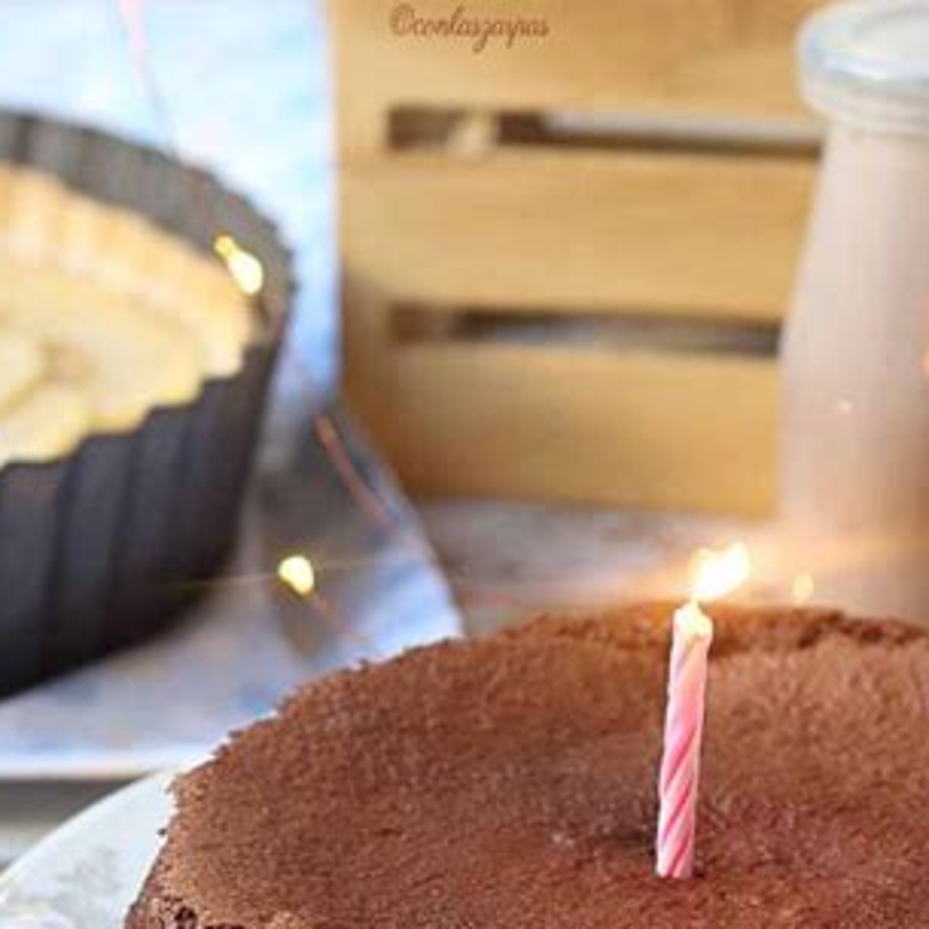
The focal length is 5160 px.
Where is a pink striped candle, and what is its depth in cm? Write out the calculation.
Position in the image: (689, 711)
Opposite edges: (665, 878), (711, 552)
Size in pixels = sqrt((711 - 665)^2 + (878 - 552)^2) = 329 px
Real size ≈ 5.8 cm
Distance = focal length * real size / size in pixels = 5160 * 5.8 / 329 = 91.0 cm
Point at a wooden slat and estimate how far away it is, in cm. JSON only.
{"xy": [762, 16], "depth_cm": 113.8}
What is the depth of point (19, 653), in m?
1.09
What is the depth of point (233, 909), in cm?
88.5
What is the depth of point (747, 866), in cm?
91.4
